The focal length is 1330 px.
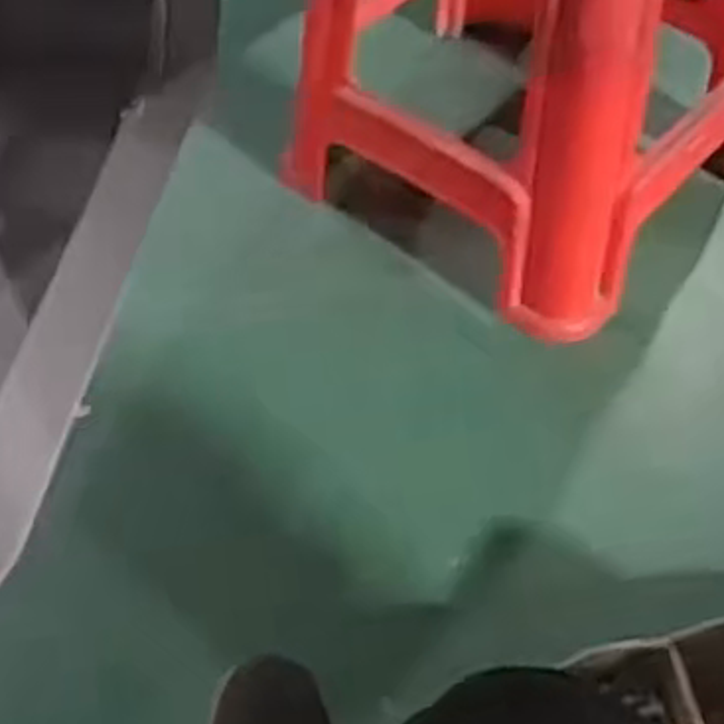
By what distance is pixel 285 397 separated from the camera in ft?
4.733

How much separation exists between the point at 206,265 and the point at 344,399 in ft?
0.690

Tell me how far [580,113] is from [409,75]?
0.532 m

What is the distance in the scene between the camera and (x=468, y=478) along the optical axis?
1377mm

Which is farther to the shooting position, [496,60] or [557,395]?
[496,60]

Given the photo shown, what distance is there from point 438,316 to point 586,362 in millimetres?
160

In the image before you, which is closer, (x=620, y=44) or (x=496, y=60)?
(x=620, y=44)

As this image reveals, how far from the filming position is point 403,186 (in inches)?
52.61

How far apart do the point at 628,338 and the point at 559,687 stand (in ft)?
2.977

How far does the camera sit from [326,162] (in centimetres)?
136.3

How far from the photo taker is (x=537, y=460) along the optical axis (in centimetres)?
134.4

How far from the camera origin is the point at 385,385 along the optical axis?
140.6cm

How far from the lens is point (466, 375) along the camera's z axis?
1369mm

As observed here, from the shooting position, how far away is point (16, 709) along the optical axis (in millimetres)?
948

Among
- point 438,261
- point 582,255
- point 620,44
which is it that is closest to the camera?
point 620,44

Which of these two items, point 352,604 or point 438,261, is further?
point 438,261

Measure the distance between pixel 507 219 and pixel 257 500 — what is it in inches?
13.63

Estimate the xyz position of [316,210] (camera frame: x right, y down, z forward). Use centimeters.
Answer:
(-4.8, -16.2, 140.7)

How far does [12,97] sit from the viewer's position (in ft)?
1.978

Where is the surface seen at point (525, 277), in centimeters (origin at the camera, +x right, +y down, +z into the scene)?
(15.5, -8.0, 125.6)

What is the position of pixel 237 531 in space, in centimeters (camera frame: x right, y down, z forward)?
(-10.8, 14.7, 116.2)

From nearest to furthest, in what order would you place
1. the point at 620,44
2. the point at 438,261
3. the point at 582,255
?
1. the point at 620,44
2. the point at 582,255
3. the point at 438,261

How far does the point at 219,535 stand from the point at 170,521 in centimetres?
4.7
